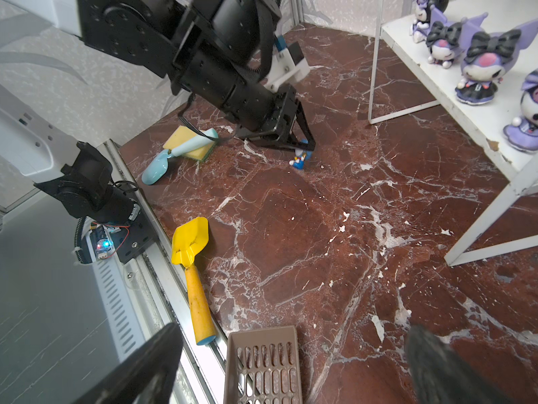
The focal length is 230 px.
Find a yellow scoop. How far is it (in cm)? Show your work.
Pixel: (192, 233)
Opposite edges: (188, 222), (197, 344)
Size in pixels = √((197 - 188)² + (344 - 222)²) = 122 px
Physical size ≈ 19.0 cm
Depth = focal length · physical size / size in pixels = 230 · 19.0 / 122 = 35.8 cm
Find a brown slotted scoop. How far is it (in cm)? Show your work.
Pixel: (262, 369)
Opposite edges: (226, 364), (298, 364)
Size in pixels = 298 - 226 = 72 px
Physical size ≈ 8.7 cm
Depth = focal length · physical size / size in pixels = 230 · 8.7 / 72 = 27.8 cm
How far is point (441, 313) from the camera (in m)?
0.27
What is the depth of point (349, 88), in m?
0.54
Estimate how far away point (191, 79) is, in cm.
24.9
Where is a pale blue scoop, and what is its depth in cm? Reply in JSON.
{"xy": [158, 166], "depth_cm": 49.8}
